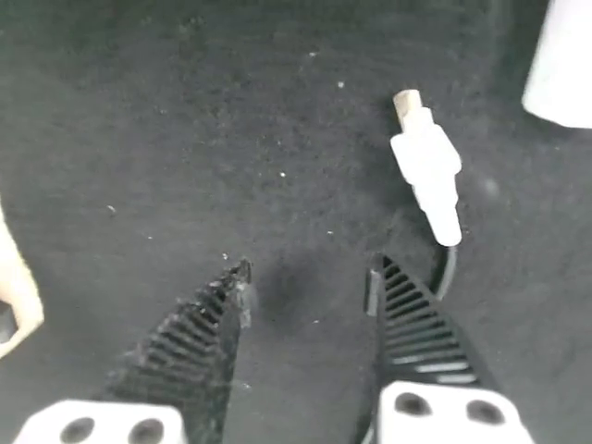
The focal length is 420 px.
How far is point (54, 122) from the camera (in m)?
0.13
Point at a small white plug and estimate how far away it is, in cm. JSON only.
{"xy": [425, 162], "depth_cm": 11.8}
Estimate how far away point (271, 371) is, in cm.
17.7
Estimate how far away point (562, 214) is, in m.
0.15
